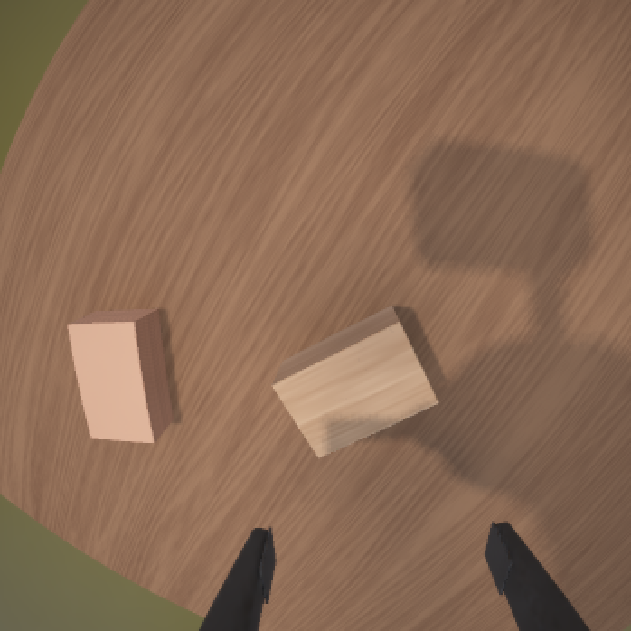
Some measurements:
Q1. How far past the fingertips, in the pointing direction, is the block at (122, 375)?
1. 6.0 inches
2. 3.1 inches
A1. 2.

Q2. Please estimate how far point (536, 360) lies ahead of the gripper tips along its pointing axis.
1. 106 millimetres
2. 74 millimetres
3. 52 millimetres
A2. 1.

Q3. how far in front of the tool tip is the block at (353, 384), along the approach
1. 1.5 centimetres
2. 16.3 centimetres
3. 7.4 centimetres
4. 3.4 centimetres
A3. 3.

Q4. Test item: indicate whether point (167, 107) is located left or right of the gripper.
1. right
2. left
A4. 2.

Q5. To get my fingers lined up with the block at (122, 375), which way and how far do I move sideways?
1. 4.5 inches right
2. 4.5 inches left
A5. 2.

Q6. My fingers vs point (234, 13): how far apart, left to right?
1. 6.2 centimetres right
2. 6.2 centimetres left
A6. 2.

